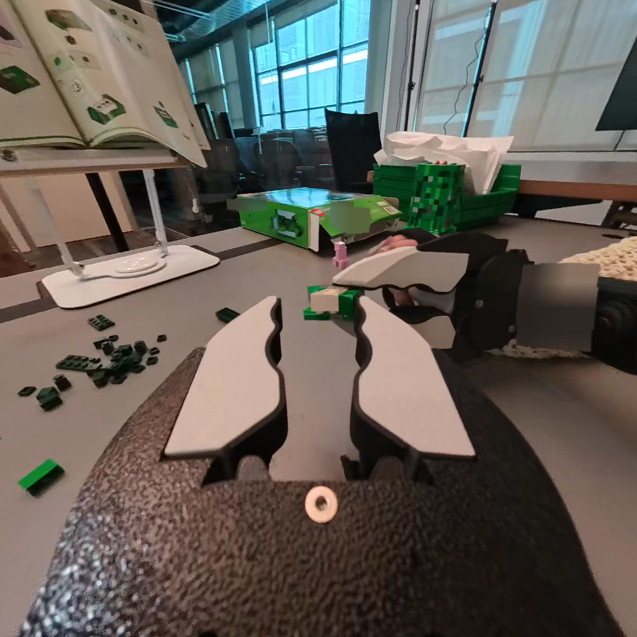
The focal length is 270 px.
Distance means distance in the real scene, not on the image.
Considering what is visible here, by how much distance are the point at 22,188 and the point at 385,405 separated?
4002 mm

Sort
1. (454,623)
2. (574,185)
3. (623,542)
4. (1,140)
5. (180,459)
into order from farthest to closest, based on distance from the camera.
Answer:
(574,185)
(1,140)
(623,542)
(180,459)
(454,623)

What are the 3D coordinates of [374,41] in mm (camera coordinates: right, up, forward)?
(722, 3580, 3452)

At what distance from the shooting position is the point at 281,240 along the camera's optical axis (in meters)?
0.58

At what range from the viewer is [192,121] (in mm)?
456

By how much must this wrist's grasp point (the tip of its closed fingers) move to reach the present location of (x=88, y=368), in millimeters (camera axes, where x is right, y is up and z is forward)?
(-204, -53, 92)

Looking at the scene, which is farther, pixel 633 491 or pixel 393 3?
pixel 393 3

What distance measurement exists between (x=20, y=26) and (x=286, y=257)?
0.38 meters

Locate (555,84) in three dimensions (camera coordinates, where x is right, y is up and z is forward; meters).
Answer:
(2.517, 2.478, 2.833)

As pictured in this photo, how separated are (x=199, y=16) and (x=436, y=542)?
259.76 inches

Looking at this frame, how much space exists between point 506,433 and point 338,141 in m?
1.57

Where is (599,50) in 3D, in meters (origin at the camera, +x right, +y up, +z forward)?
(2.694, 2.576, 2.567)

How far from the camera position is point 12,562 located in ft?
0.43

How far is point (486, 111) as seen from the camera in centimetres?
328.5

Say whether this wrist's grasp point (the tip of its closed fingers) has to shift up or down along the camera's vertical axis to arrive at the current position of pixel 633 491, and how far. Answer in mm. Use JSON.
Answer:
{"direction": "down", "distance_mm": 108}

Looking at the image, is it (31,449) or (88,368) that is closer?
(31,449)

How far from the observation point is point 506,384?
22.3cm

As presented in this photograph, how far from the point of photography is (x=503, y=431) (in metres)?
0.07

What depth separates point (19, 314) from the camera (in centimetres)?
32.9

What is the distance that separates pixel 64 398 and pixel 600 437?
39.9 centimetres

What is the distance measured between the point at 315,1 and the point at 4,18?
5.58 metres

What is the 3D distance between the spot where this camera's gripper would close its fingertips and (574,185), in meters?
0.81

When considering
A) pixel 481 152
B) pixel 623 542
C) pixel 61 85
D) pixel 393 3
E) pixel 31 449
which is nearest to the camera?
pixel 623 542

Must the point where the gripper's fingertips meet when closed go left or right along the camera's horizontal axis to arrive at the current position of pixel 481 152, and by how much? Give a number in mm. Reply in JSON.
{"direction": "right", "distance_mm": 323}

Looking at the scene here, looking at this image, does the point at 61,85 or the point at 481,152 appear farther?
the point at 481,152

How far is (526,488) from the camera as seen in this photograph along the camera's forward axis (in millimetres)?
56

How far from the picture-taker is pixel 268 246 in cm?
55.1
